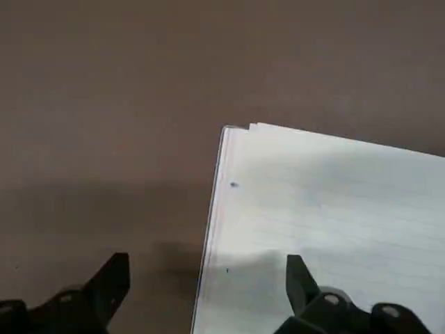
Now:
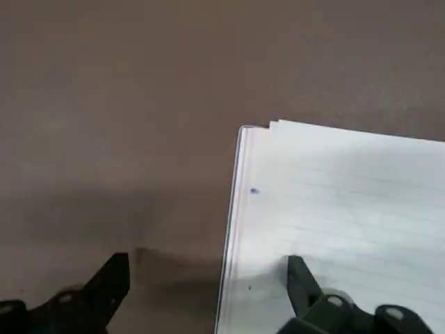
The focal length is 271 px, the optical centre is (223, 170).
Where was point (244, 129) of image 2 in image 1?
[226, 130]
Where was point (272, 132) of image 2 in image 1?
[252, 134]
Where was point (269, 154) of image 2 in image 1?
[249, 154]
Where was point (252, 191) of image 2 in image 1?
[231, 185]
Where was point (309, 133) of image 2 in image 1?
[287, 136]
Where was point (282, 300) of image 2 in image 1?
[256, 286]
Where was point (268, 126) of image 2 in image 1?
[247, 128]
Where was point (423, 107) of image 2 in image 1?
[394, 115]
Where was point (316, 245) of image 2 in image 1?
[289, 239]
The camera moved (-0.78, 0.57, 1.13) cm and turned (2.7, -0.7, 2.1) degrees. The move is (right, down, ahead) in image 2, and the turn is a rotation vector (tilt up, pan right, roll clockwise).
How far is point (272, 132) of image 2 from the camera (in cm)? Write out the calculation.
In image 1: (252, 134)
Lens distortion: small
Without the rotation = (252, 134) rotated by (-2.7, 0.7, -2.1) degrees = (254, 146)
Disparity in x = 254 - 272 = -18 px
Pixels from centre = 254 - 223 = 31 px
Depth = (focal length × move right - pixels from centre × move ahead) / disparity = (271 × (-0.78) - 31 × 1.13) / (-18) = (-211.38 - 35.03) / (-18) = -246.41 / (-18) = 13.7 cm
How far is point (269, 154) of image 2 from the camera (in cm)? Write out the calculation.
In image 1: (249, 154)
Lens distortion: small
Without the rotation = (249, 154) rotated by (-2.7, 0.7, -2.1) degrees = (252, 166)
Disparity in x = 252 - 269 = -17 px
Pixels from centre = 252 - 223 = 29 px
Depth = (focal length × move right - pixels from centre × move ahead) / disparity = (271 × (-0.78) - 29 × 1.13) / (-17) = (-211.38 - 32.77) / (-17) = -244.15 / (-17) = 14.4 cm
